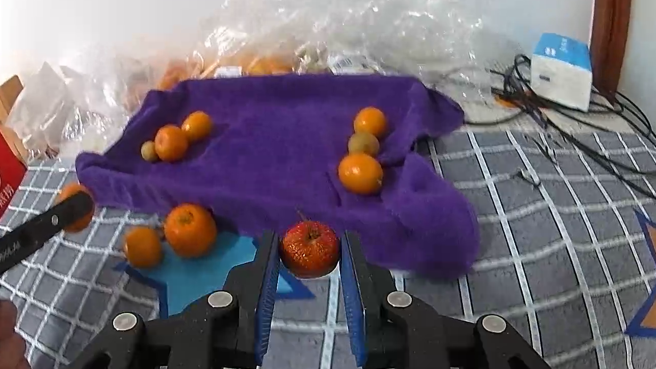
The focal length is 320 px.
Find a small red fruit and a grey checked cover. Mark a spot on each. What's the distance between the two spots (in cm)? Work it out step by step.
Small red fruit: pixel (310, 248), depth ~ 10.9 cm
Grey checked cover: pixel (532, 200), depth ~ 20.1 cm
Offset in the image plane ~ 17.6 cm
Depth offset = 20.1 - 10.9 = 9.2 cm
Total distance = sqrt(offset in the image plane**2 + depth offset**2) = sqrt(17.6**2 + 9.2**2) = 19.9 cm
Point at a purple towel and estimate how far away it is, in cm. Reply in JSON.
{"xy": [283, 138], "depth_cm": 33.2}
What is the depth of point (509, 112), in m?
0.309
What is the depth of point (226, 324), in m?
0.072
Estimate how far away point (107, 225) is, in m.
0.272
